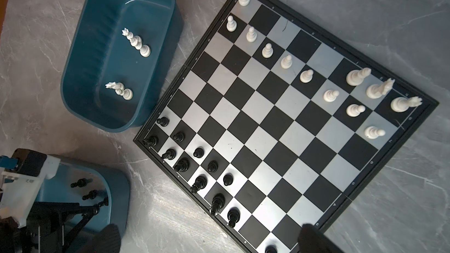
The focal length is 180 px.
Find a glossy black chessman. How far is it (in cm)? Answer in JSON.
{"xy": [270, 252], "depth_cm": 27.3}
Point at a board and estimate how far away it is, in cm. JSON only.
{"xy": [297, 155], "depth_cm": 27.2}
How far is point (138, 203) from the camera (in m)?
0.355
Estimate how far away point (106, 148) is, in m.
0.375
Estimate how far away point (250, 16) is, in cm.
29.3
